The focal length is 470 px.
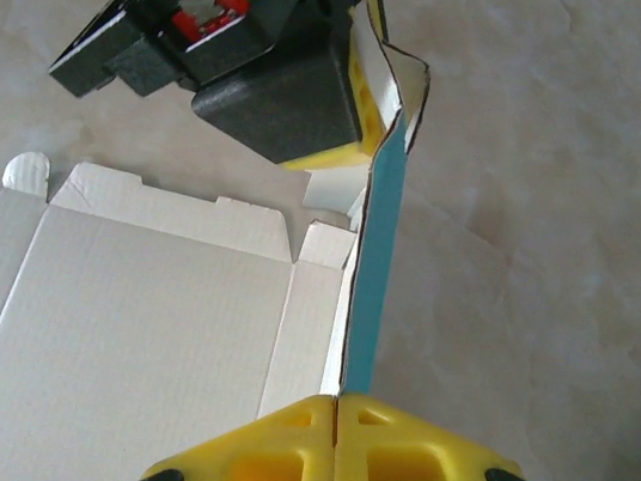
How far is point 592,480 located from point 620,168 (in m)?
0.18

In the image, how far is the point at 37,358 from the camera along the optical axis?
8.75 inches

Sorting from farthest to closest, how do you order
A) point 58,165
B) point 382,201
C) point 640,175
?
point 640,175 → point 58,165 → point 382,201

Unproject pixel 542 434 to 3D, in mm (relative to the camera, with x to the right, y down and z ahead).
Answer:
(118, 103, 245)

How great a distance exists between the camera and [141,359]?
0.749 feet

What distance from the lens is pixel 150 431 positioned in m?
0.22

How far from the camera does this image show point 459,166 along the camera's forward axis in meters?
0.28

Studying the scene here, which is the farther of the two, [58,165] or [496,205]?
[496,205]

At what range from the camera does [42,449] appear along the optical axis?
0.21 meters

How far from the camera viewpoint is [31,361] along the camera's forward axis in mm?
222

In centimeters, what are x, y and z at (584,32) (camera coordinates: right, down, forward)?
(17.8, -14.0, 31.2)

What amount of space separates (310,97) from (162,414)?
168mm

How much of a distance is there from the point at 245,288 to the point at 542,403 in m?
0.17

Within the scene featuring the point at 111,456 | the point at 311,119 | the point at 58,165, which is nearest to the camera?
the point at 311,119

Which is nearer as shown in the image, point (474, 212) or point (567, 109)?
point (474, 212)

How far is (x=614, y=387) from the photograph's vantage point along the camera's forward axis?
10.10 inches

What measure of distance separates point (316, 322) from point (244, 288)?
0.134 ft

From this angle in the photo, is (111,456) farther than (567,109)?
No

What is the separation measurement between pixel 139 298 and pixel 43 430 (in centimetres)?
7.2

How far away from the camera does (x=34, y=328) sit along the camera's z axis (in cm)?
22.5

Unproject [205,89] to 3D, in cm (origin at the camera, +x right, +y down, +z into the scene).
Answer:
(-3.8, -5.0, 15.5)

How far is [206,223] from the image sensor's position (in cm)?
24.8

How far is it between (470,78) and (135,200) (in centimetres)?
21.1
